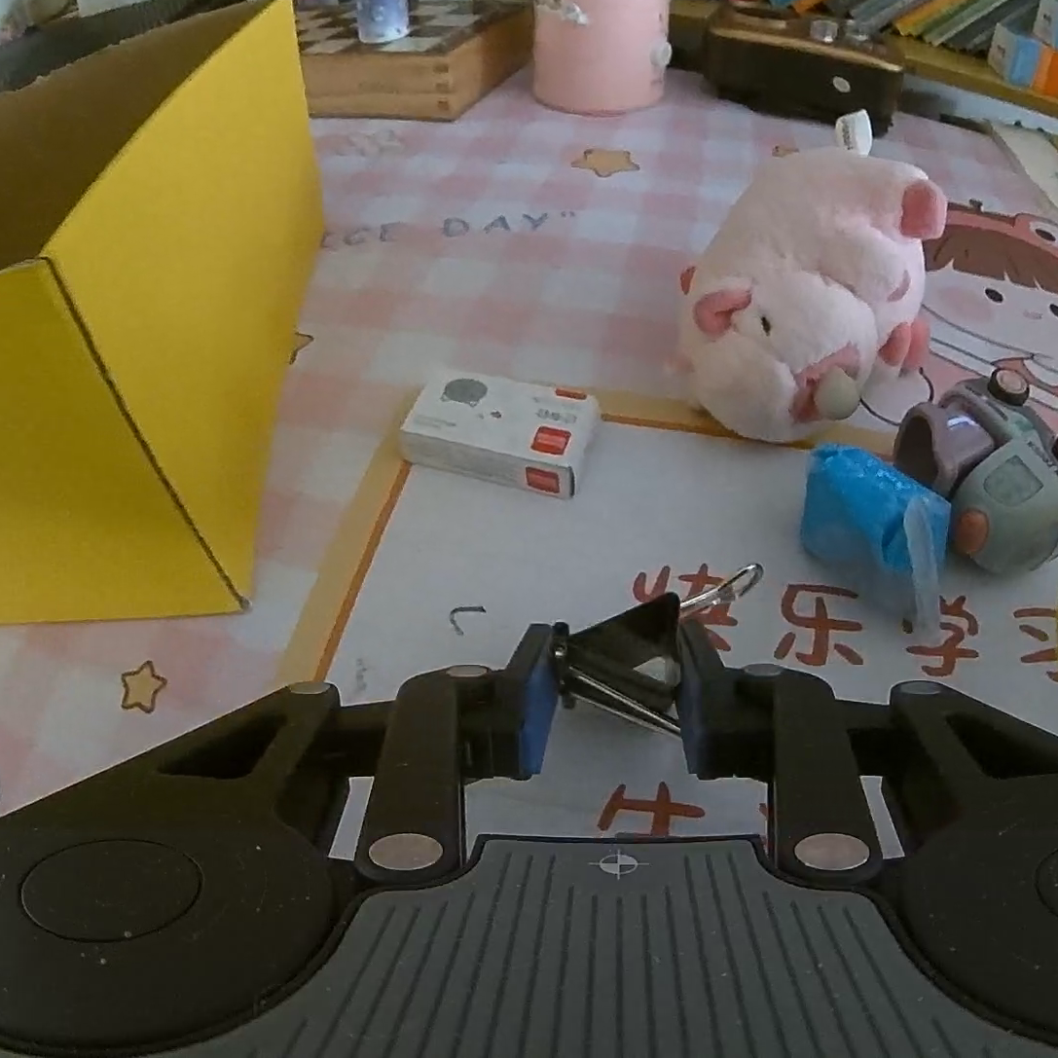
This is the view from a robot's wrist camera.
If the camera had to face the dark case at pixel column 799, row 66 squarely, which way would it rotate, right or left? right
For a person standing where the camera is and facing the same way, which hand, right or left, is nearer to the dark case at pixel column 799, row 66? right
In 'from the camera, the black binder clip at pixel column 629, row 660 is on the ___ of the grey toy car at pixel column 999, row 475', which option is incorrect, right or left? right
